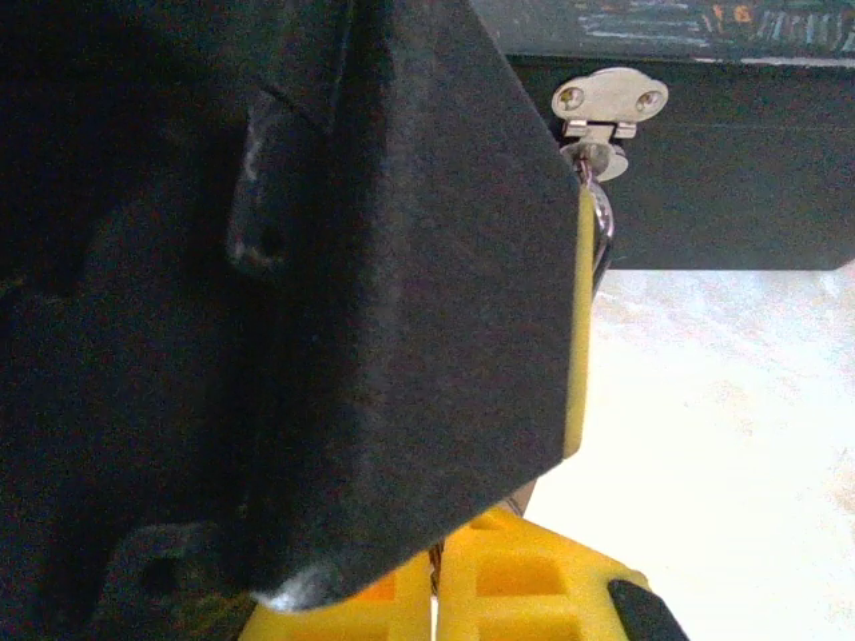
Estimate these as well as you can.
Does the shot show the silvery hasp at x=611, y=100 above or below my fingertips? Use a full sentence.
In the shot, the silvery hasp at x=611, y=100 is above the fingertips.
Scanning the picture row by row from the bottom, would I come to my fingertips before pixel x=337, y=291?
Yes.
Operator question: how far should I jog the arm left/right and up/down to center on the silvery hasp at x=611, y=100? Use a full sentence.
In the plane perpendicular to the gripper's axis, the tool must move to align with the silvery hasp at x=611, y=100 by 0.036 m to the right and 0.068 m up.
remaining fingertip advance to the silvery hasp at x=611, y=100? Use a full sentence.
The forward distance from the fingertips along the gripper's pointing direction to the silvery hasp at x=611, y=100 is 0.045 m.
